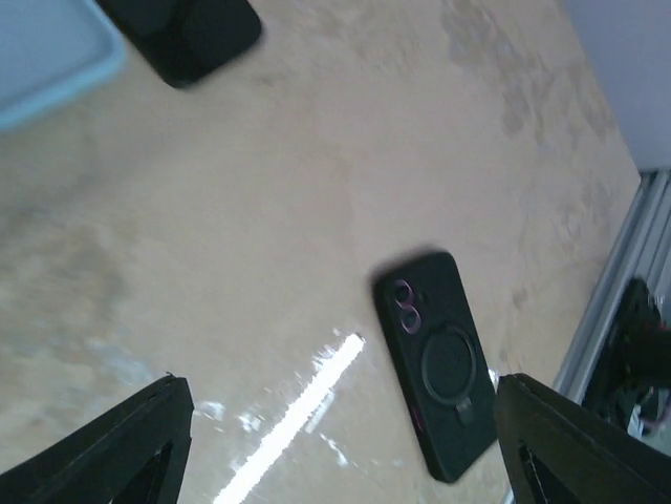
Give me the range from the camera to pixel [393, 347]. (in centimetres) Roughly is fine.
Estimated at 27 centimetres.
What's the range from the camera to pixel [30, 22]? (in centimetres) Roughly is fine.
The camera is 18 centimetres from pixel [30, 22].
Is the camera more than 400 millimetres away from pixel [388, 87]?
nope
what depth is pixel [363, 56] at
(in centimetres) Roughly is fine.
The camera is 29 centimetres from pixel [363, 56].
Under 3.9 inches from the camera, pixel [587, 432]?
yep
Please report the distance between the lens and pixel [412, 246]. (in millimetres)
Approximately 292 millimetres.
